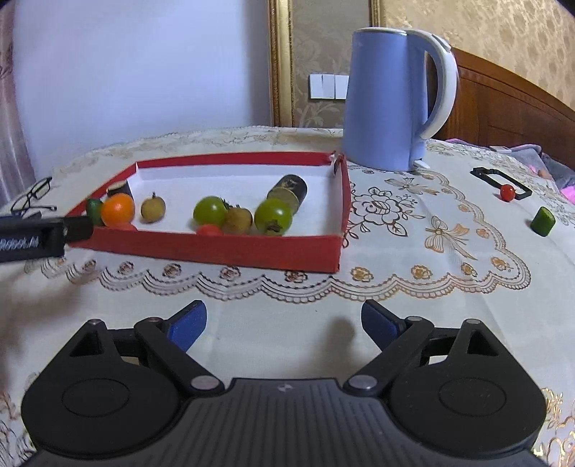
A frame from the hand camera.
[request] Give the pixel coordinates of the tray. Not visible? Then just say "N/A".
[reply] x=216, y=248
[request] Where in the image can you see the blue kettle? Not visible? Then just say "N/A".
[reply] x=392, y=97
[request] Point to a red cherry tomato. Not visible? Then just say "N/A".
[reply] x=507, y=192
